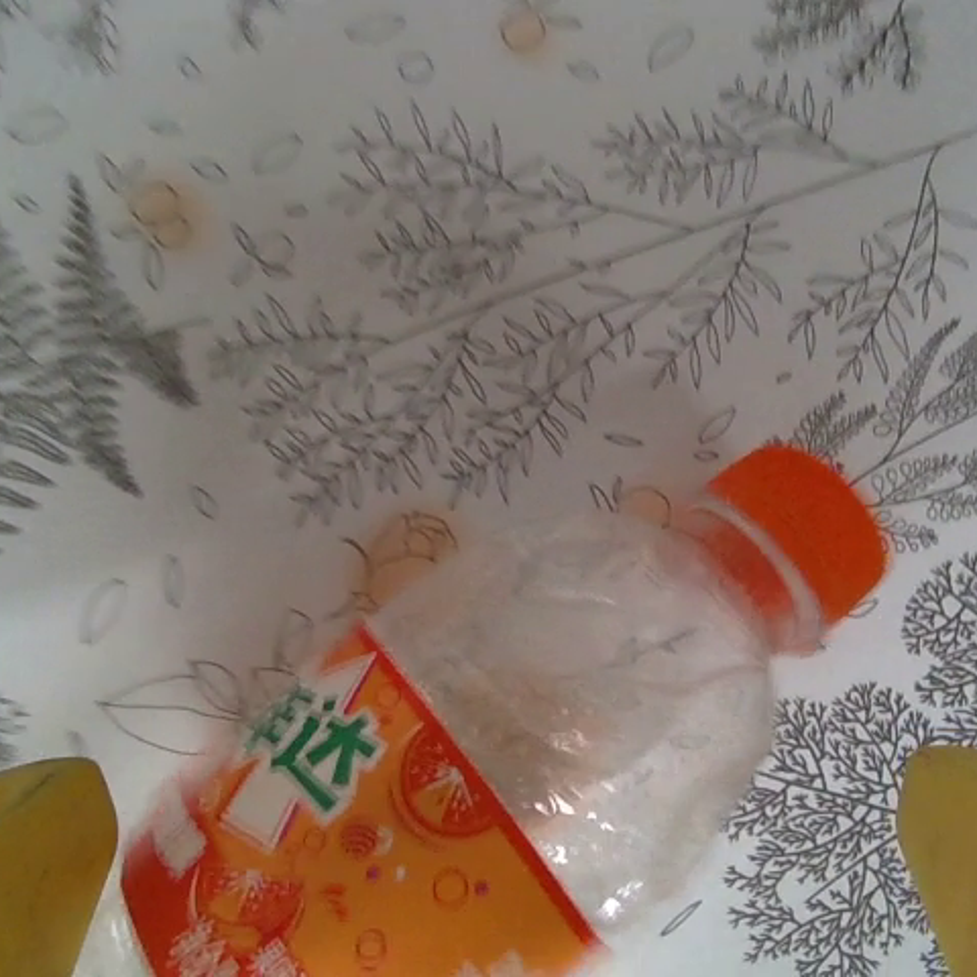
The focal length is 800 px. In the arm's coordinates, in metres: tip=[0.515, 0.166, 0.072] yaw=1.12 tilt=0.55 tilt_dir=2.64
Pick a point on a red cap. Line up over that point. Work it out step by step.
Red cap: pixel (782, 487)
Going straight down, the gripper lands at: (506, 787)
Offset right in the picture ≈ 0.044 m
Offset up in the picture ≈ 0.038 m
Picture right, in the arm's axes = (cos(yaw), sin(yaw)) = (cos(1.12), sin(1.12)) = (0.436, 0.900)
Picture up, in the arm's axes = (-sin(yaw), cos(yaw)) = (-0.900, 0.436)
Move = offset right × picture right + offset up × picture up = 0.044 × (0.436, 0.900) + 0.038 × (-0.900, 0.436) = (-0.015, 0.056) m
New position = tip + move = (0.515, 0.166) + (-0.015, 0.056) = (0.500, 0.222) m
Distance to move = √((-0.015)² + 0.056²) = 0.058 m
Lined up already (within 0.02 m)? 0.058 ≥ 0.02, so no
